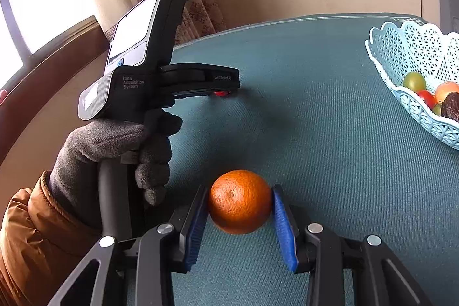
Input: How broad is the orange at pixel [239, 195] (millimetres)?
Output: about 36 millimetres
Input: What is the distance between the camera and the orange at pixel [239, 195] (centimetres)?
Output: about 10.6 centimetres
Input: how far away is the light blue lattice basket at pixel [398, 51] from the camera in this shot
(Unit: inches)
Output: about 6.7 inches
